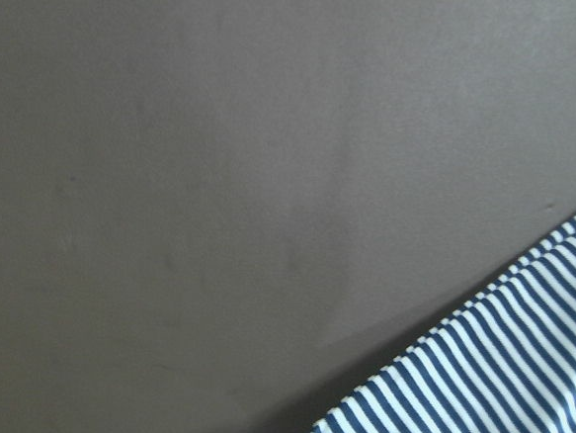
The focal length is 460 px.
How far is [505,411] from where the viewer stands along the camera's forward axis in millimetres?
178

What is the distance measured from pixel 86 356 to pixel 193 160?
7.9 cm

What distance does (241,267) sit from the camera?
0.557ft

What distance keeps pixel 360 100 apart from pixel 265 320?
0.090 m

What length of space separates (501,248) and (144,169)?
0.474ft

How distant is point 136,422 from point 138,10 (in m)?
0.145

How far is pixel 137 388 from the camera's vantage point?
16.5 cm

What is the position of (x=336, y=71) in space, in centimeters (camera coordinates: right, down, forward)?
(1.8, -5.4, 17.1)

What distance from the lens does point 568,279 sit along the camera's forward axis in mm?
193

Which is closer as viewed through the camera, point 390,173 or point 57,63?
point 57,63

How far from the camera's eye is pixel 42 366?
0.518ft

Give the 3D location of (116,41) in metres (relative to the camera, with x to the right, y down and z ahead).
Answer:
(-0.058, -0.059, 0.154)

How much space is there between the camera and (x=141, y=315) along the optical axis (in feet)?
0.537

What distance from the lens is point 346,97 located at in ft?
0.568

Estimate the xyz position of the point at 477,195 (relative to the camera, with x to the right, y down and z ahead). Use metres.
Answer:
(0.077, -0.009, 0.187)

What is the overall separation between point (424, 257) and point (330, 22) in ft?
0.318

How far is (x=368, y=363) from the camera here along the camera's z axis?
0.182 meters

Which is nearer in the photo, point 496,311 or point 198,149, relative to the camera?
point 198,149

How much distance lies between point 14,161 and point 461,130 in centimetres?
16.4

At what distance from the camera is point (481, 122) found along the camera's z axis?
185mm

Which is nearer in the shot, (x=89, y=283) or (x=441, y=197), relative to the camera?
(x=89, y=283)
